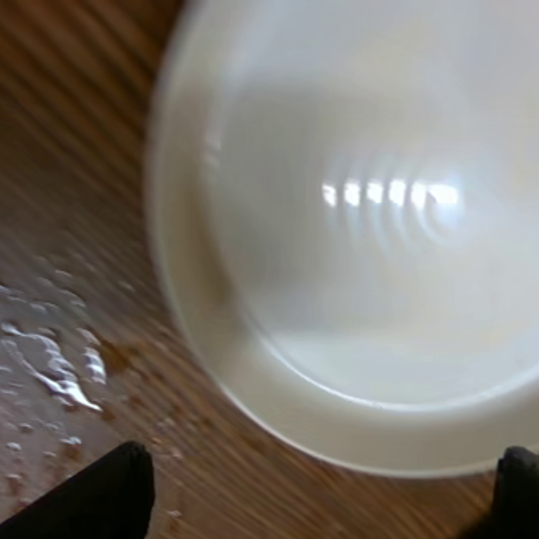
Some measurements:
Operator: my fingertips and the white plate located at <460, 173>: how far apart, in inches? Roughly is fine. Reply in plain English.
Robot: The gap between the jaw tips and the white plate located at <460, 173> is about 4 inches.
